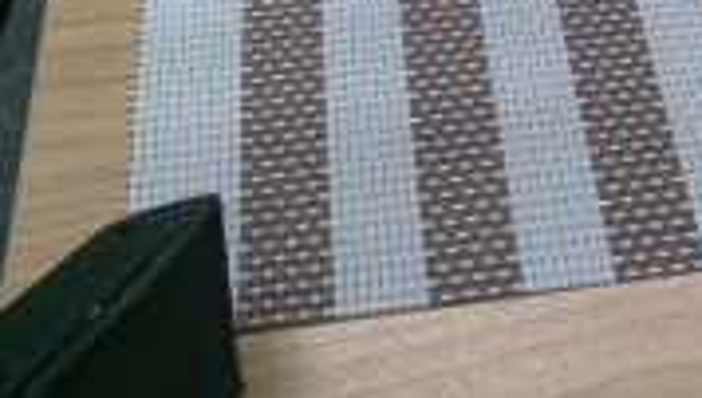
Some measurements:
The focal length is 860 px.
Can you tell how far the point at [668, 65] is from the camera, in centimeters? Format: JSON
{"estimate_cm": 11.2}

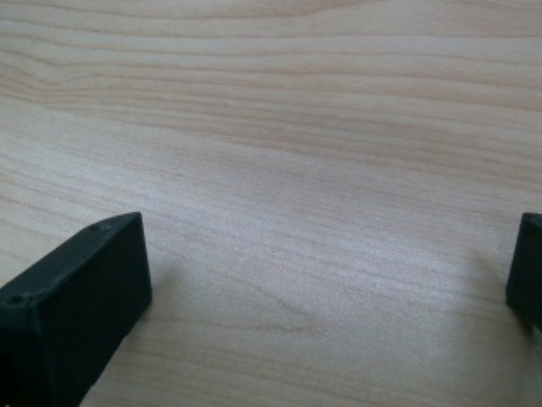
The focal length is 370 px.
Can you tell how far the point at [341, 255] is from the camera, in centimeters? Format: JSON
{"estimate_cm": 10.2}

